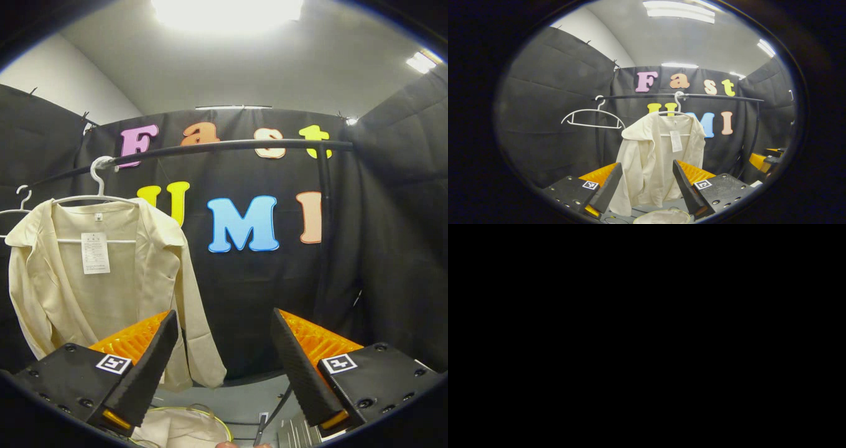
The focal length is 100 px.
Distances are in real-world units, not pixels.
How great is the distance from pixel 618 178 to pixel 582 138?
2.811 feet

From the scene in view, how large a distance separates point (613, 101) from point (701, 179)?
4.029 ft

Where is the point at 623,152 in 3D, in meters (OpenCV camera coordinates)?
(-0.072, 0.138, 0.278)

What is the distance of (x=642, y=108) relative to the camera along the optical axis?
112.6 cm

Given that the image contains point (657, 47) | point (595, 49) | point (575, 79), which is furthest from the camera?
point (657, 47)

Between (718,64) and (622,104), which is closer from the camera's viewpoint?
(622,104)

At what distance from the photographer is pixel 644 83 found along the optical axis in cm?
122.3

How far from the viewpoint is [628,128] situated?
294 millimetres

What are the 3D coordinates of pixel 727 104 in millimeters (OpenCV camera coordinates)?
(1009, -136, 948)

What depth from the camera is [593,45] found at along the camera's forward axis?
3.044 feet

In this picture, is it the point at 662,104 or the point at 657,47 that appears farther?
the point at 657,47

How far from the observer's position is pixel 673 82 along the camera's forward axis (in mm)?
1166

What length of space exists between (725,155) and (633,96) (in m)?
1.309

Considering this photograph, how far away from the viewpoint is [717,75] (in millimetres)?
1037

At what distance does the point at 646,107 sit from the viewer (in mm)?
1124

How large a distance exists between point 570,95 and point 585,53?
584mm

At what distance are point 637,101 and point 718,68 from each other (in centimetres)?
268.0

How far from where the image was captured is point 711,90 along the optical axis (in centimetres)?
102.5

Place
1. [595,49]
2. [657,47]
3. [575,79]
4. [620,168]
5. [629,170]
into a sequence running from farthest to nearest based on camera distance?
1. [657,47]
2. [595,49]
3. [575,79]
4. [629,170]
5. [620,168]

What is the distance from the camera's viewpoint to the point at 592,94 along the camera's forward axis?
3.046 feet

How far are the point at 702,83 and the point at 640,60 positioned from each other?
81.36 inches

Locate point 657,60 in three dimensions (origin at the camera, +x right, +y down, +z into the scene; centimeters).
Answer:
(28.5, -167.9, 236.2)
